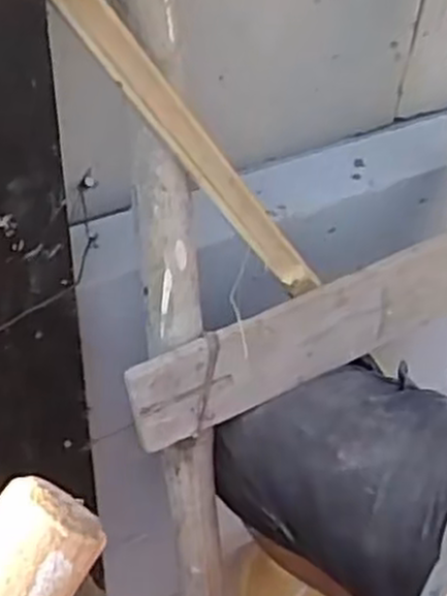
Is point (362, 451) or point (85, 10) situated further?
point (362, 451)

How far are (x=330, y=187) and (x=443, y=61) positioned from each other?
206 mm

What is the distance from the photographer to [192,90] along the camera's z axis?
0.699 meters

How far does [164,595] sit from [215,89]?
714mm

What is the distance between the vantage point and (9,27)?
1.519 feet

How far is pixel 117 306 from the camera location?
67.2cm

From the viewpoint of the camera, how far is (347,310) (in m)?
0.668

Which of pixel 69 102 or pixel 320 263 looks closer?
pixel 69 102

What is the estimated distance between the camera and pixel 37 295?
591 millimetres

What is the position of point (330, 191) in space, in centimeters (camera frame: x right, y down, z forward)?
(9.8, -9.7, 75.2)

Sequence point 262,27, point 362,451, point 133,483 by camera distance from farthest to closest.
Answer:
point 133,483 → point 262,27 → point 362,451

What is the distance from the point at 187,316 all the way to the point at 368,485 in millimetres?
192

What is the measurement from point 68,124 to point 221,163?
0.167 meters

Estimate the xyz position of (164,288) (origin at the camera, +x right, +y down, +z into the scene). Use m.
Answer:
(-0.044, -0.007, 0.598)

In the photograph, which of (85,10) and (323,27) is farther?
(323,27)

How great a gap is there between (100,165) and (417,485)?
1.231 feet

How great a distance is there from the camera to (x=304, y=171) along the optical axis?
76.4 cm

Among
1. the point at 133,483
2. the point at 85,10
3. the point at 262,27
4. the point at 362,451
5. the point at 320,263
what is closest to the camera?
the point at 85,10

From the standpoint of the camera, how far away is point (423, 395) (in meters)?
0.649

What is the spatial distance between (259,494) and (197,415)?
91 millimetres

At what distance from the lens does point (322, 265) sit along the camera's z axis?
79.2cm

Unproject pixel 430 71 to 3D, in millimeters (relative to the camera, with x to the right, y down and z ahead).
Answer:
(212, -231, 849)

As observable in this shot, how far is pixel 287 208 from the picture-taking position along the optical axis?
0.726 metres
